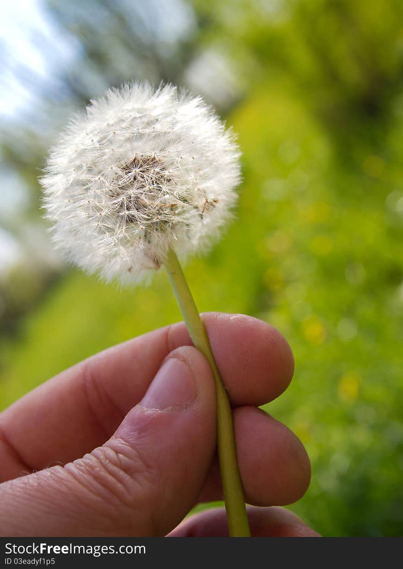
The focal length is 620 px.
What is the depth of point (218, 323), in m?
0.137
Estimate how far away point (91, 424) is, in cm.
15.6
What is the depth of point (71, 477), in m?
0.112
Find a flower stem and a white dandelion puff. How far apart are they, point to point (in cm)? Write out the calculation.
Flower stem: at (222, 403), depth ~ 12.6 cm
White dandelion puff: at (140, 181), depth ~ 12.5 cm
Gap across the image ~ 4.8 cm
Depth gap = 12.6 - 12.5 = 0.1 cm
Straight-line distance = sqrt(gap across the image**2 + depth gap**2) = sqrt(4.8**2 + 0.1**2) = 4.8 cm
